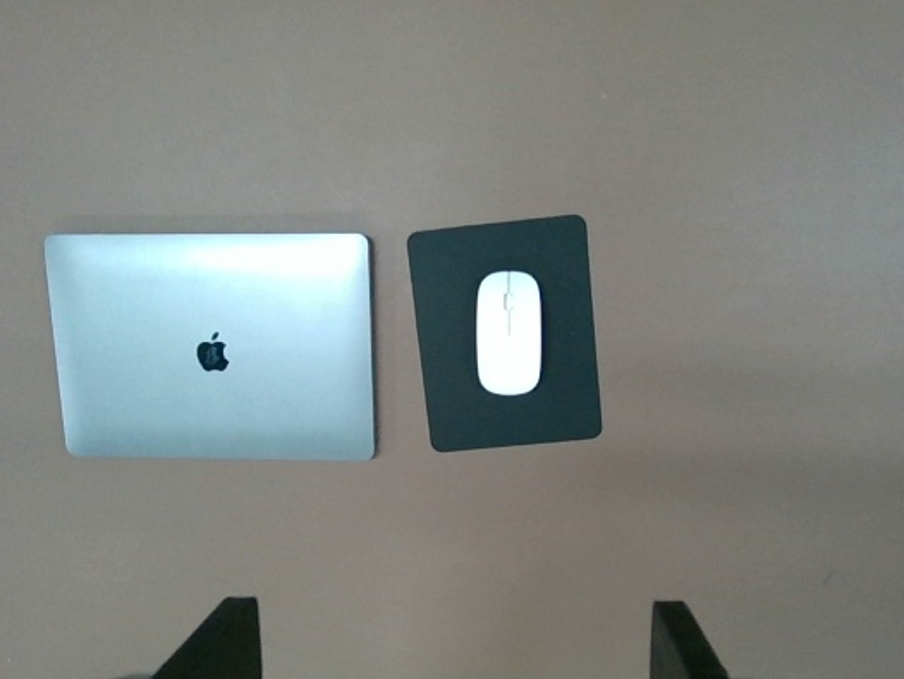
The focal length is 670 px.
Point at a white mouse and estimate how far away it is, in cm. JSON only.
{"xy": [509, 298], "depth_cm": 60.1}
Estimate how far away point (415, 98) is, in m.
0.589
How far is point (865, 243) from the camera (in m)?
0.599
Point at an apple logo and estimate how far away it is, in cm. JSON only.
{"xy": [210, 351], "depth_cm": 62.1}
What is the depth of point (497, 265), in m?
0.611
